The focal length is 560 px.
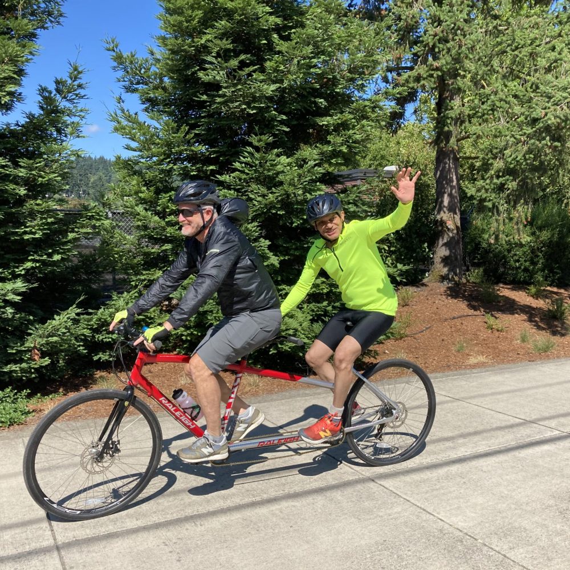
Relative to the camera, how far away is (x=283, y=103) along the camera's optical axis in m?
6.95

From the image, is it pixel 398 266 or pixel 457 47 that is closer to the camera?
pixel 398 266

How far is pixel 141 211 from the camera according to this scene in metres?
6.56

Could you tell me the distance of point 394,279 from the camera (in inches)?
466

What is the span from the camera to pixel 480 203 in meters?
9.92

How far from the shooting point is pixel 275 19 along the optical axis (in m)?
6.58

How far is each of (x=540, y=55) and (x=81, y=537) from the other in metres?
9.17

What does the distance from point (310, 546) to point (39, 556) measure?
5.04ft

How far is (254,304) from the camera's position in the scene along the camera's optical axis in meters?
3.94

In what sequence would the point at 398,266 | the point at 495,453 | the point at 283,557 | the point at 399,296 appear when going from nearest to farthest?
the point at 283,557 → the point at 495,453 → the point at 398,266 → the point at 399,296

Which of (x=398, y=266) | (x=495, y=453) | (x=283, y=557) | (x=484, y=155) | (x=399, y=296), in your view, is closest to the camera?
(x=283, y=557)

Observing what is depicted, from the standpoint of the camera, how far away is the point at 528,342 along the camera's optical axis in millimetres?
9344

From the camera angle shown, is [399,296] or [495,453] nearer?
[495,453]

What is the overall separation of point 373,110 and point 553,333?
5393 millimetres

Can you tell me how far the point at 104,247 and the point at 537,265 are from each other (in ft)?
34.0

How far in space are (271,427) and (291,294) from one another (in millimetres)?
1640

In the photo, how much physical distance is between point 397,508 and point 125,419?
1.88 m

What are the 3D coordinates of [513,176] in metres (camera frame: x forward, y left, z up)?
(9.04, -3.67, 1.75)

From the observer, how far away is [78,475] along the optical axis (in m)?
3.81

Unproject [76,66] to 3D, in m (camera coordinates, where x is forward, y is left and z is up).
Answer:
(6.14, 2.28, 2.39)

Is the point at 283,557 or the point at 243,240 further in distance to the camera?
the point at 243,240

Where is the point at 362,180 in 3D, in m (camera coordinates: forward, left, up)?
(7.70, -1.06, 1.43)

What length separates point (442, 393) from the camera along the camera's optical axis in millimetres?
6449
